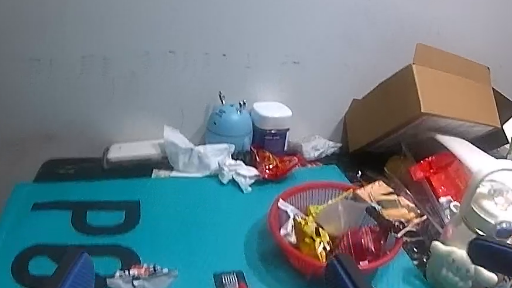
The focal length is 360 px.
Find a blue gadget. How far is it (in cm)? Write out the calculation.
Pixel: (228, 124)
Edge pixels: (208, 116), (252, 134)
Span in the image = sqrt((252 - 208)^2 + (134 - 116)^2) = 48 px
Actual span: about 8.3 cm
Distance from the camera = focal length * actual span / span in the image = 360 * 8.3 / 48 = 62.3 cm
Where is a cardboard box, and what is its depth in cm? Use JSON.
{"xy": [425, 106], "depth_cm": 48.0}
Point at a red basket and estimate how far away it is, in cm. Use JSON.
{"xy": [281, 241], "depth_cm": 40.4}
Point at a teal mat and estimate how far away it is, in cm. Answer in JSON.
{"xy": [101, 226], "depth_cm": 49.2}
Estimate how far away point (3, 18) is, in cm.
54.0
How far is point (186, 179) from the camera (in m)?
0.607
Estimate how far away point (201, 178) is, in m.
0.612
